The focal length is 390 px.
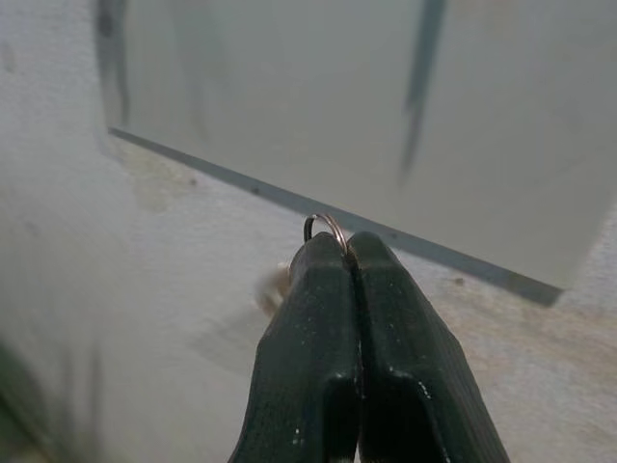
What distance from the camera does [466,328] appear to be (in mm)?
179

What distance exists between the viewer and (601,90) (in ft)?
0.40

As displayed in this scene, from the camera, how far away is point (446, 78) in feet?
0.47

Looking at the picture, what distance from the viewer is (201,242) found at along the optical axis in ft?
0.89

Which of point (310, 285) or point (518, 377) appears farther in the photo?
point (518, 377)

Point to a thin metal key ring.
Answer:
(329, 221)

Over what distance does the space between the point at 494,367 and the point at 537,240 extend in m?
0.07

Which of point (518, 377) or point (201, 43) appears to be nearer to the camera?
point (518, 377)

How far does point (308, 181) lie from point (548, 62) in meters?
0.11

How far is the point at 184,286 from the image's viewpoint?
303 mm

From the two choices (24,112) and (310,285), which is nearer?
(310,285)

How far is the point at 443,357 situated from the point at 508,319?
0.12 meters

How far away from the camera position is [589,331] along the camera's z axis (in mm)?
150

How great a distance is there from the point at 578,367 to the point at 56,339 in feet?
1.99

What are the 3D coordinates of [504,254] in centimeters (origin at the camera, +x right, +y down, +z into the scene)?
(7.8, 1.1, 15.6)

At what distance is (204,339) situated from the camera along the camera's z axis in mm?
312

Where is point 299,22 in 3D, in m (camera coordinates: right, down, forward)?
(-0.004, -0.088, 0.169)

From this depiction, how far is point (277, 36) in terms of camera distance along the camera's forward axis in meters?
0.18
